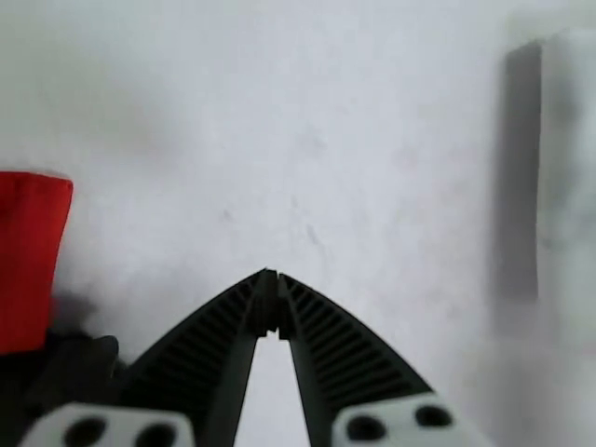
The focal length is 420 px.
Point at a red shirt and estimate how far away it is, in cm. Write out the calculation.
Position in the image: (28, 252)
Edge pixels: (36, 173), (36, 348)
Size in the image = 348 - 173 = 175 px
Physical size: about 7.4 cm
Distance = focal length * physical size / size in the image = 420 * 7.4 / 175 = 17.8 cm
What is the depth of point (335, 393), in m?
0.084
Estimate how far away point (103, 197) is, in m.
0.182
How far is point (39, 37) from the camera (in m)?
0.158
